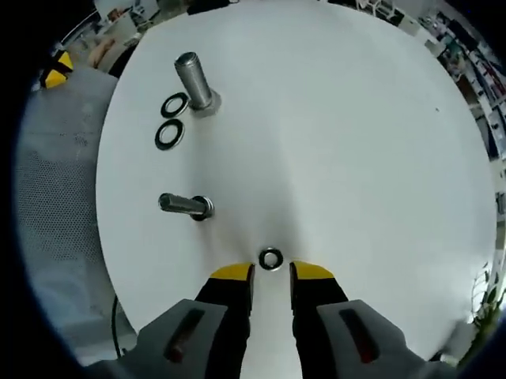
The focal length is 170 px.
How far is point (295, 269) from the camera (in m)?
0.097
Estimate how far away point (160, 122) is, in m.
0.148
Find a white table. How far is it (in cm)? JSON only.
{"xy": [355, 142], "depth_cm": 14.6}
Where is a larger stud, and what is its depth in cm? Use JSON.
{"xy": [192, 79], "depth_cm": 10.1}
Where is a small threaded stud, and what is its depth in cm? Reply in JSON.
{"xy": [186, 204], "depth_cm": 8.7}
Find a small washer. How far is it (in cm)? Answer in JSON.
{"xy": [269, 258], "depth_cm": 12.7}
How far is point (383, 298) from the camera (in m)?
0.119
